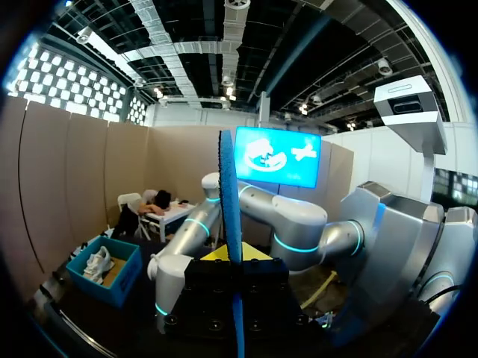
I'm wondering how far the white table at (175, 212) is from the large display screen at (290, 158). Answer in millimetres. About 1523 mm.
